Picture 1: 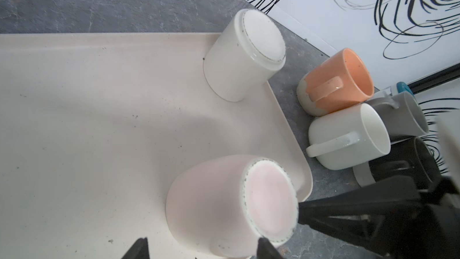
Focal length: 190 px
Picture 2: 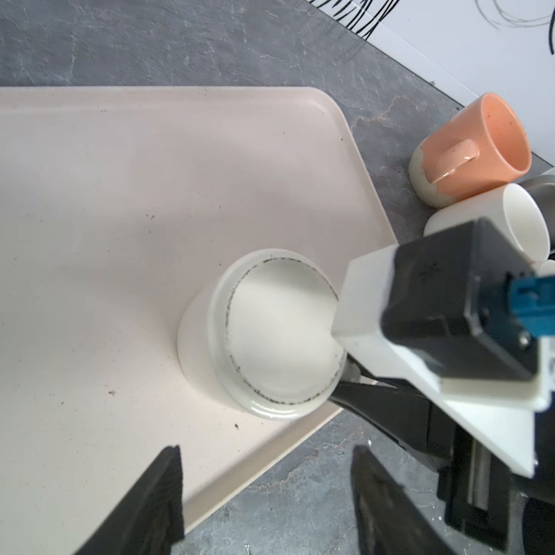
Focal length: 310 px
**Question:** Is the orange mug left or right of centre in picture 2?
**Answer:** right

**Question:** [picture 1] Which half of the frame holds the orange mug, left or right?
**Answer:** right

